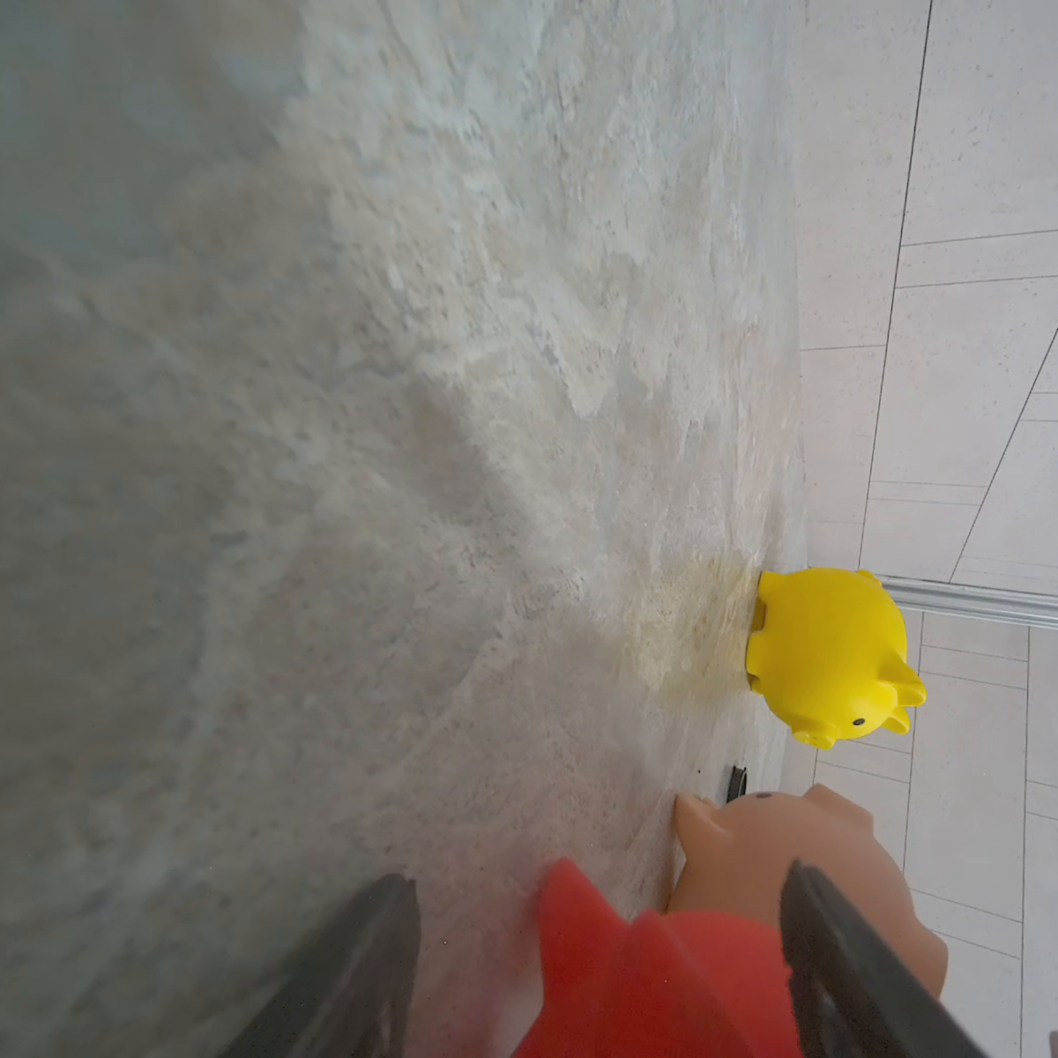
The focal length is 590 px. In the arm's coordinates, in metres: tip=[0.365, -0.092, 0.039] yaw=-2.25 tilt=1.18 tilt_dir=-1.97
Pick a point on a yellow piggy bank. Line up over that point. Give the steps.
Yellow piggy bank: at (829, 670)
Going straight down, the gripper lands at: (454, 842)
Error right in the image ≈ 0.311 m
Error up in the image ≈ -0.078 m, ignoring height (the point only appears above the landing spot because of the viewpoint)
Image right, in the arm's axes = (cos(yaw), sin(yaw)) = (cos(-2.25), sin(-2.25)) = (-0.628, -0.778)
Image up, in the arm's axes = (-sin(yaw), cos(yaw)) = (0.778, -0.628)
Move = error right × image right + error up × image up = 0.311 × (-0.628, -0.778) + (-0.078) × (0.778, -0.628) = (-0.256, -0.193) m
New position = tip + move = (0.365, -0.092) + (-0.256, -0.193) = (0.109, -0.285) m
Length of the move = √((-0.256)² + (-0.193)²) = 0.321 m
Lined up to begin with (within 0.02 m)? 0.321 ≥ 0.02, so no
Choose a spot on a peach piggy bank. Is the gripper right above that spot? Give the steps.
Peach piggy bank: at (746, 839)
Going straight down, the gripper lands at: (454, 842)
Error right in the image ≈ 0.144 m
Error up in the image ≈ -0.088 m
Image right, in the arm's axes = (cos(yaw), sin(yaw)) = (cos(-2.25), sin(-2.25)) = (-0.628, -0.778)
Image up, in the arm's axes = (-sin(yaw), cos(yaw)) = (0.778, -0.628)
Move = error right × image right + error up × image up = 0.144 × (-0.628, -0.778) + (-0.088) × (0.778, -0.628) = (-0.159, -0.057) m
New position = tip + move = (0.365, -0.092) + (-0.159, -0.057) = (0.206, -0.149) m
Length of the move = √((-0.159)² + (-0.057)²) = 0.169 m
Lined up (within 0.02 m)? 0.169 ≥ 0.02, so no
